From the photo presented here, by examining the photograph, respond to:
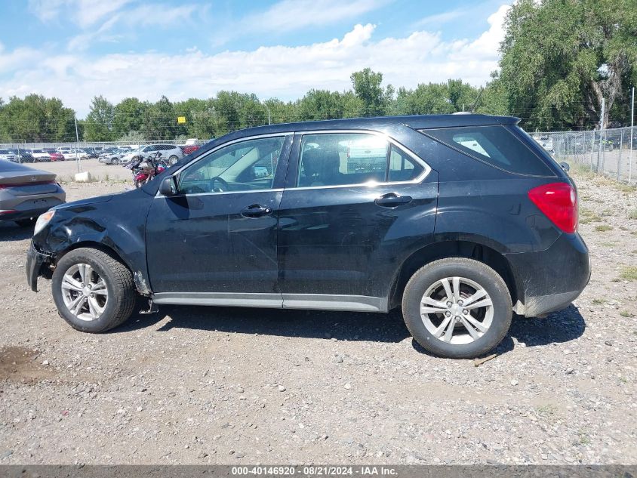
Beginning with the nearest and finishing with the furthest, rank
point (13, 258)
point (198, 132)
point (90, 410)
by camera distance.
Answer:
point (90, 410)
point (13, 258)
point (198, 132)

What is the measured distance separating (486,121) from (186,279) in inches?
110

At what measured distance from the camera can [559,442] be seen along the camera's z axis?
2989 millimetres

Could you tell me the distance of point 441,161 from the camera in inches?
159

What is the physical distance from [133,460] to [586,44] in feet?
159

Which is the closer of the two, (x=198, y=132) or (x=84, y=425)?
(x=84, y=425)

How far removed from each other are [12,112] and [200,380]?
7898 centimetres

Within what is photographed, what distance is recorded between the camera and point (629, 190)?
1439 centimetres

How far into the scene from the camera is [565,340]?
4.36 m

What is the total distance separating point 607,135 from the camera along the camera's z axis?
1901cm

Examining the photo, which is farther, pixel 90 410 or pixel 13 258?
pixel 13 258

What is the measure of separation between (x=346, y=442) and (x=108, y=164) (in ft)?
133

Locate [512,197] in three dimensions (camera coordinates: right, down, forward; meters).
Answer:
(1.43, -0.31, 3.86)

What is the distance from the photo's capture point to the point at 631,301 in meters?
5.18

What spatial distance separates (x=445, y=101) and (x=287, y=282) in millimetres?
76341

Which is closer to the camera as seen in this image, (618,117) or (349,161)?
(349,161)

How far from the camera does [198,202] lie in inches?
176

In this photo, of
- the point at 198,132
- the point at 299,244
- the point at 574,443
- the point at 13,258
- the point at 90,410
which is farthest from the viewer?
the point at 198,132

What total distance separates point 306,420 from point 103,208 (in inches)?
109

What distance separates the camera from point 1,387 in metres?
3.93

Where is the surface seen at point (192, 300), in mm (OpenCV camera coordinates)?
(-1107, 535, 4597)

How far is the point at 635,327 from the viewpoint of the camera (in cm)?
453

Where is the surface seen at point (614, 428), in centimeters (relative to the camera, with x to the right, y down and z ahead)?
(175, 112, 310)
